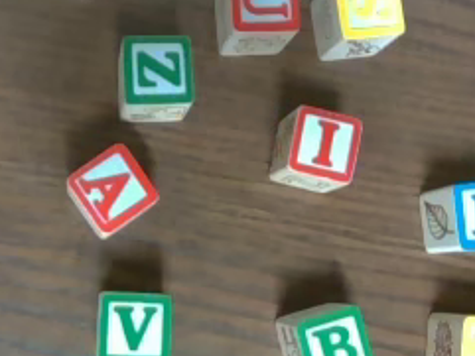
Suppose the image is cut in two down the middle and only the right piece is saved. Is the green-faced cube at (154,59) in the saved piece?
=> no
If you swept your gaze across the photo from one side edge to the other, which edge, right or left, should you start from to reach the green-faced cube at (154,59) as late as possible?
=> right
